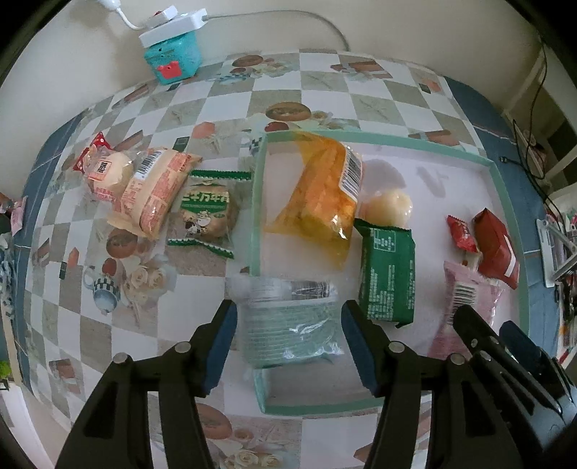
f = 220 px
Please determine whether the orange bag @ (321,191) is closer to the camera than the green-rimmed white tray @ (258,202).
yep
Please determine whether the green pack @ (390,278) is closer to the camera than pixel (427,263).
yep
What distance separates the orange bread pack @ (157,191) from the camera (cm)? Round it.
roughly 17 centimeters
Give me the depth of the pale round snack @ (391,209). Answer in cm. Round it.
roughly 15 centimeters
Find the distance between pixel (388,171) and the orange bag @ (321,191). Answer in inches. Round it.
roughly 4 inches
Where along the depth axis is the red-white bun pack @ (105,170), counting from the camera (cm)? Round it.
roughly 17 centimeters
